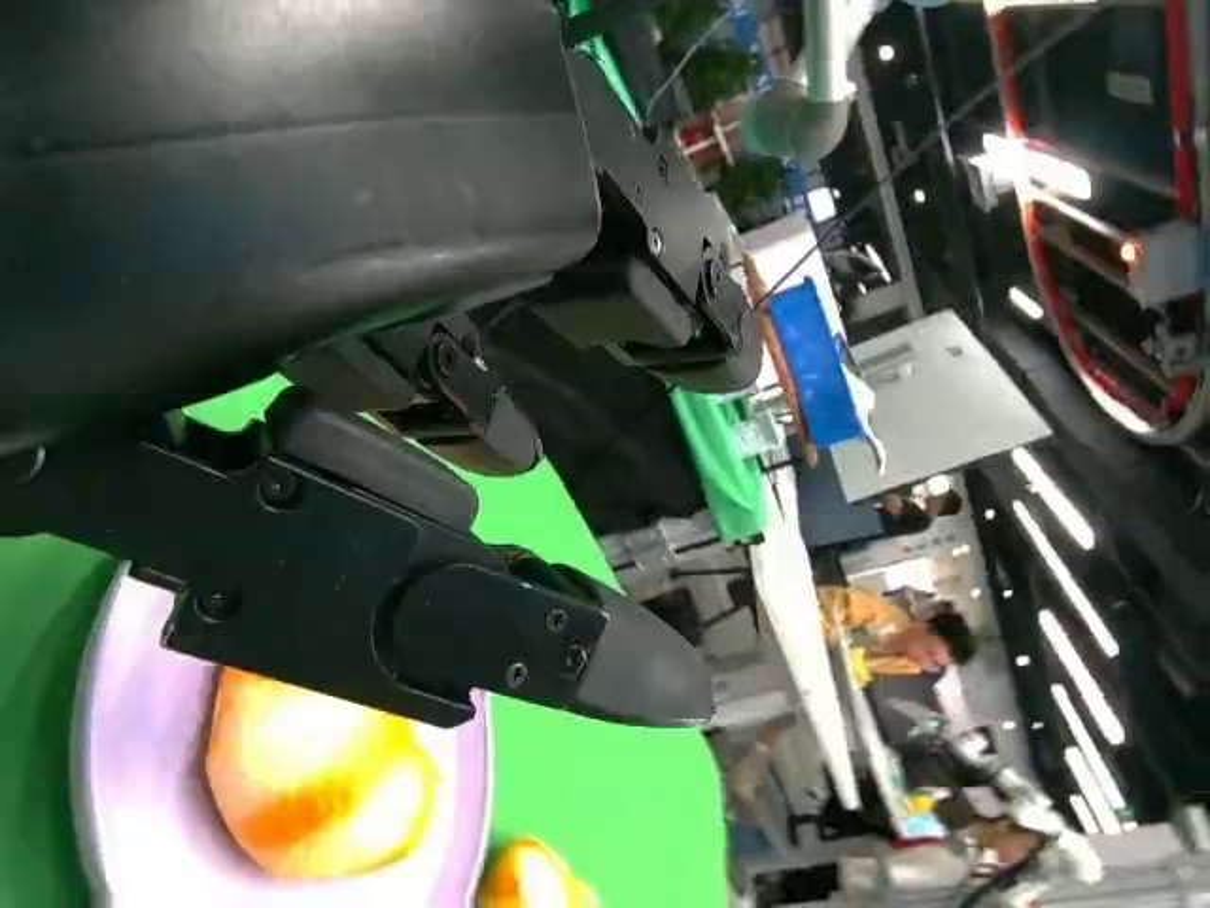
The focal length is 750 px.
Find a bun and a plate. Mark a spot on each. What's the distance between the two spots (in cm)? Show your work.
Bun: at (312, 767), depth ≈ 22.5 cm
Plate: at (114, 757), depth ≈ 20.0 cm
Gap in the image plane ≈ 4.6 cm
Depth gap = 22.5 - 20.0 = 2.5 cm
Straight-line distance = sqrt(gap in the image plane^2 + depth gap^2) = sqrt(4.6^2 + 2.5^2) = 5.2 cm
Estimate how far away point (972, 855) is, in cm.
236.4
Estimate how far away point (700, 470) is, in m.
1.000
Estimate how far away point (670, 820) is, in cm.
59.1
